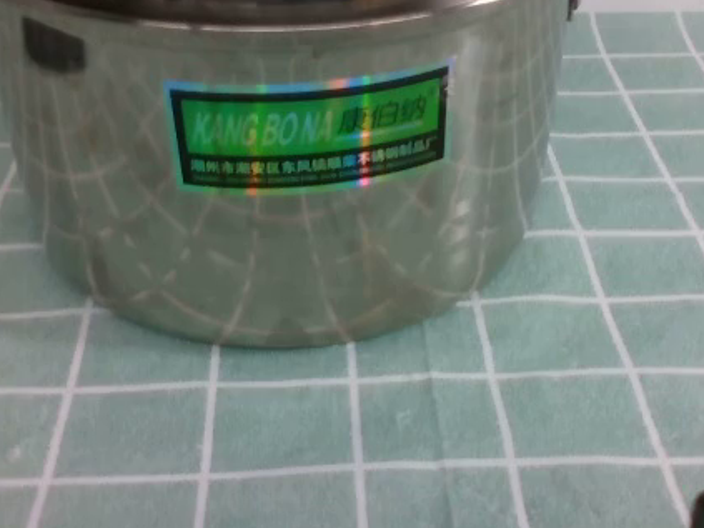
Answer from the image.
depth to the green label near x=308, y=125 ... 12 in
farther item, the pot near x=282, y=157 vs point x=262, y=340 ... point x=262, y=340
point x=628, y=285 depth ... 16 in
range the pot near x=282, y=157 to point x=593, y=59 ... 12 in
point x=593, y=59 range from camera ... 22 in
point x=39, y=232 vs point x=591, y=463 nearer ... point x=591, y=463
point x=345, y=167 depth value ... 12 in
